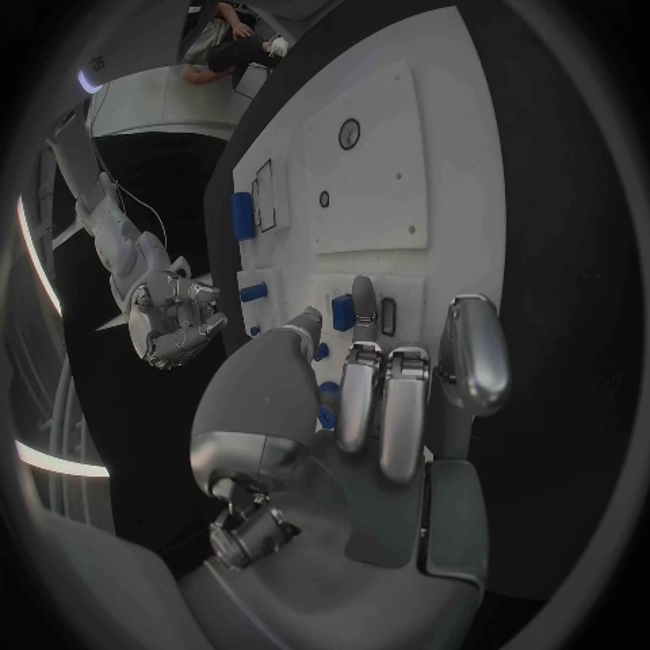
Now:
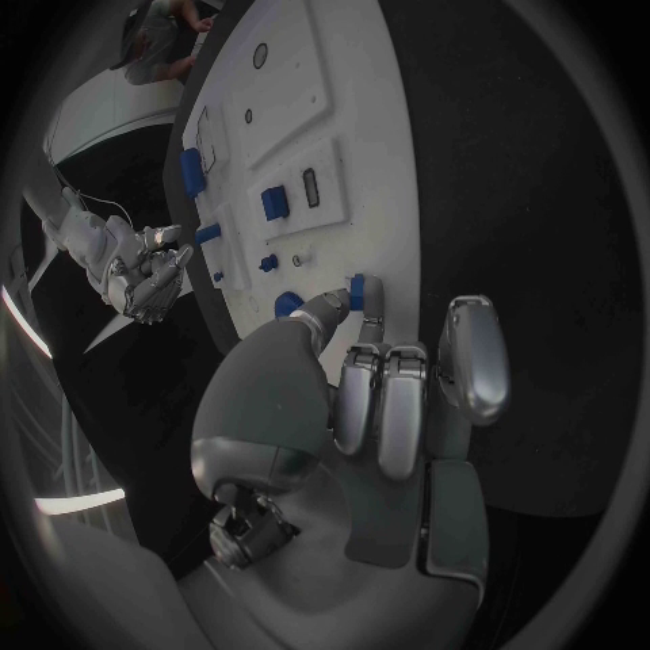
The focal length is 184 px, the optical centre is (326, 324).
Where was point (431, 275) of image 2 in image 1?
[478, 423]
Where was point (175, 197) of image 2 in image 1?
[215, 222]
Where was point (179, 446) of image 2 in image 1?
[175, 454]
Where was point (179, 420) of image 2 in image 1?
[179, 429]
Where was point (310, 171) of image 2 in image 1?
[392, 302]
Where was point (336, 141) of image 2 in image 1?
[425, 283]
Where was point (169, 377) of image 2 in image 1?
[177, 384]
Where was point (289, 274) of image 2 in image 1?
[339, 370]
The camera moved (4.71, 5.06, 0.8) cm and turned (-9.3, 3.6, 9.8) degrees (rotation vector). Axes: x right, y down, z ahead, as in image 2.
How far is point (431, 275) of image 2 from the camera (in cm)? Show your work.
Same point in image 1: (478, 423)
Lens distortion: too large to triangulate
Estimated depth ≈ 11.5 cm
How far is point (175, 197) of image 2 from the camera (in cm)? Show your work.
Same point in image 1: (215, 222)
Lens distortion: too large to triangulate
Estimated depth ≈ 37.4 cm
